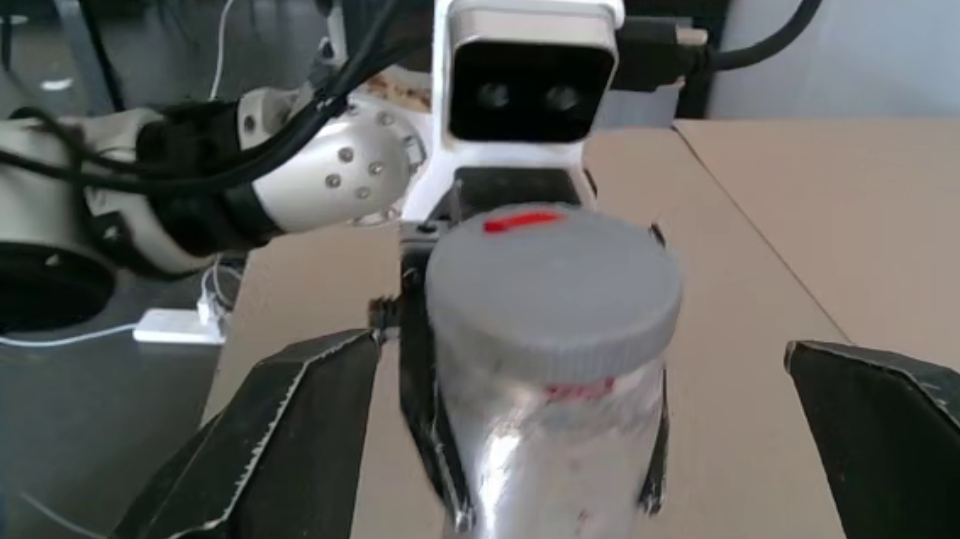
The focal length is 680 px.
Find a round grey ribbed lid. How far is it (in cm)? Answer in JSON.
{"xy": [545, 292], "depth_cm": 11.5}
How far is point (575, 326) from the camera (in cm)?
10.7
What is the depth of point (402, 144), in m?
0.253
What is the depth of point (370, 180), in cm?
25.5
